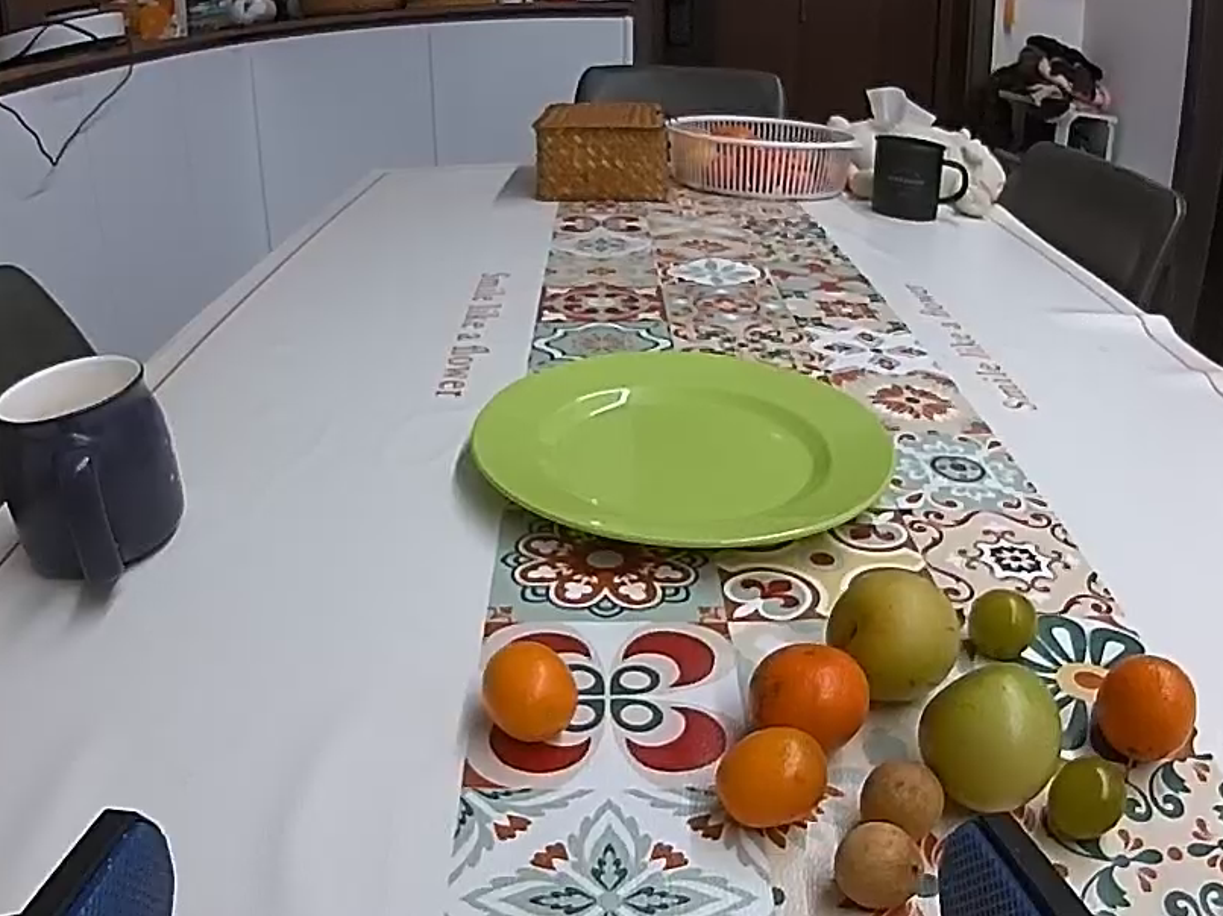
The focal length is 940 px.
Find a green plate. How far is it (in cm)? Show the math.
Position in the image: (680, 451)
Endpoints: (472, 450), (892, 450)
Size in the image = 892 - 472 = 420 px
Actual size ≈ 21.8 cm
Depth = focal length · actual size / size in the image = 940 · 21.8 / 420 = 48.8 cm
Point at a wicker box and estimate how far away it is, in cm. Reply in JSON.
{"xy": [595, 150], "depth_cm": 102.6}
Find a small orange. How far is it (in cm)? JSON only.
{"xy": [814, 690], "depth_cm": 29.6}
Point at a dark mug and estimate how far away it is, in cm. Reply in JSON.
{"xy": [90, 464], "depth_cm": 36.8}
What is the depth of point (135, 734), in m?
0.33
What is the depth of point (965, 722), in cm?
27.2
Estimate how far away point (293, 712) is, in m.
0.34
